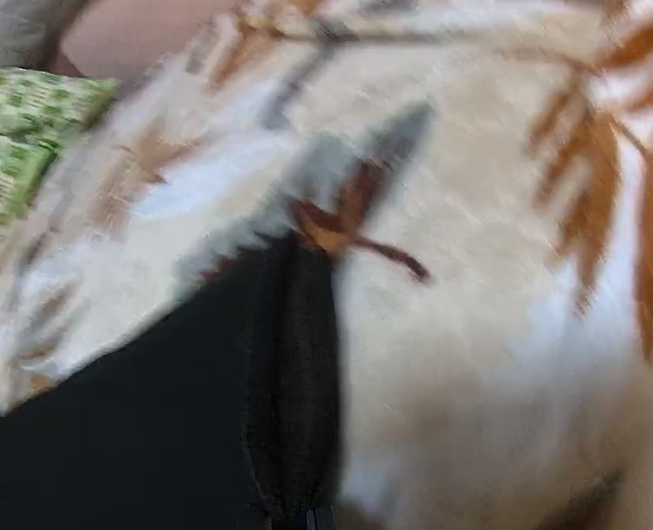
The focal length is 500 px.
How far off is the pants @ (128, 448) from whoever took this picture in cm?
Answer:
16.8 centimeters
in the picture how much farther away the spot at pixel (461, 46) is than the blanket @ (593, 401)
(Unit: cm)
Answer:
11.3 centimeters
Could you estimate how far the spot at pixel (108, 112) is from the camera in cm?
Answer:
59.6 centimeters
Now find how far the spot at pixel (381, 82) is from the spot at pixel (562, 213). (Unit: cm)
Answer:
13.1 centimeters
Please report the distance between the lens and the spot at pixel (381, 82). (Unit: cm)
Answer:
23.3 centimeters
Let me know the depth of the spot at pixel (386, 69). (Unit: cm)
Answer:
23.7 centimeters
